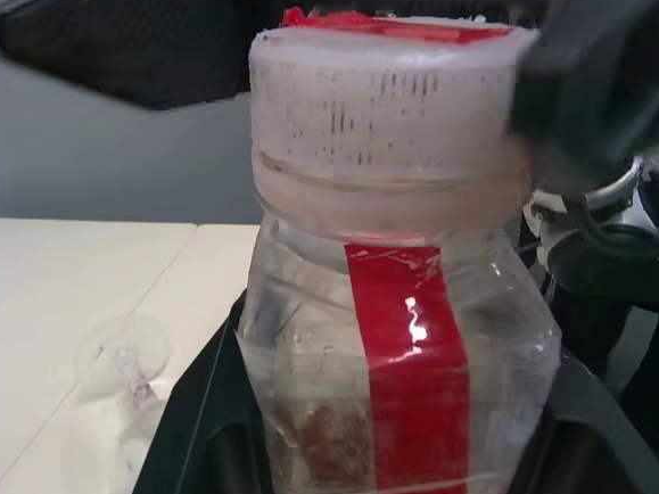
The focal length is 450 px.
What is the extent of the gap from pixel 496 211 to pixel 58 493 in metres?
0.342

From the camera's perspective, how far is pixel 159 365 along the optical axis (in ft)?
1.255

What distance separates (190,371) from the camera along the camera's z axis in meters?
0.069

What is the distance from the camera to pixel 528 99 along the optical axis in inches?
2.39

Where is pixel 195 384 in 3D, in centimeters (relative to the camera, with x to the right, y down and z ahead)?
(-2.0, 2.0, 6.6)

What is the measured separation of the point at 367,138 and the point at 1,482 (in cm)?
36.8

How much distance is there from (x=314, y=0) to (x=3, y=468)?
0.365 metres

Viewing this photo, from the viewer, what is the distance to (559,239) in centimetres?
26.1

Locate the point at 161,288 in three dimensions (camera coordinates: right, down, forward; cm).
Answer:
(-18.6, 4.6, 50.1)

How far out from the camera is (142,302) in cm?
47.5

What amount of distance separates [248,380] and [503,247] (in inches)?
1.66

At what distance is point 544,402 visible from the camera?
0.061 meters

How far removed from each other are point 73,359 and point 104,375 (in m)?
0.040

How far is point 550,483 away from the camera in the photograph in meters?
0.062

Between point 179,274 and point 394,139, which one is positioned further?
point 179,274

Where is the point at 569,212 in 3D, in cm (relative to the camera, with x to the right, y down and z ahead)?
(13.3, -1.9, 24.8)

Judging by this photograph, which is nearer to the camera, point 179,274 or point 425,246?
point 425,246

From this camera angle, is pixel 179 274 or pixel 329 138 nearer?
pixel 329 138

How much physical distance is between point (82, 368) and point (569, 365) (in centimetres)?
40.9

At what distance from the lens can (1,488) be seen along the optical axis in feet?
0.959

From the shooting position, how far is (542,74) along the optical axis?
0.060 m
